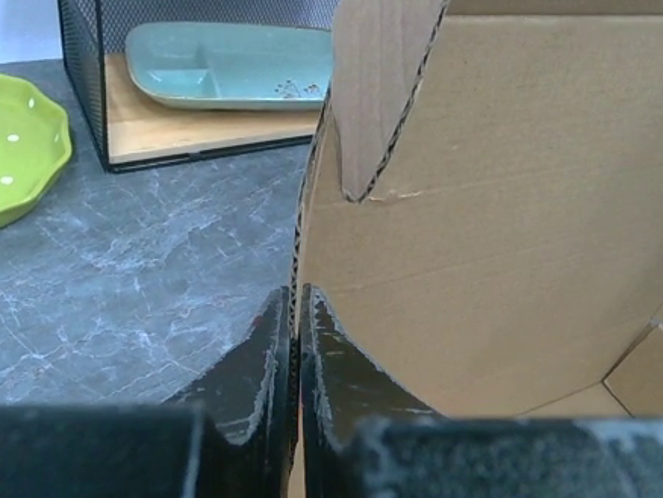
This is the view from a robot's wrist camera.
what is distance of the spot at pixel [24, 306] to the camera Roughly 0.341 m
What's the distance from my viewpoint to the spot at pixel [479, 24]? Roughly 0.157 m
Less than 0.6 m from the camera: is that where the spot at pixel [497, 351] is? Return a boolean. True
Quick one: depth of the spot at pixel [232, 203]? Roughly 0.442 m
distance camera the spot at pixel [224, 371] Roughly 0.095 m
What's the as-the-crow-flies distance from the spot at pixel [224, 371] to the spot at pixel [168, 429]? Roughly 0.059 m
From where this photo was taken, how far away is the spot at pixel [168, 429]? Roughly 0.037 m
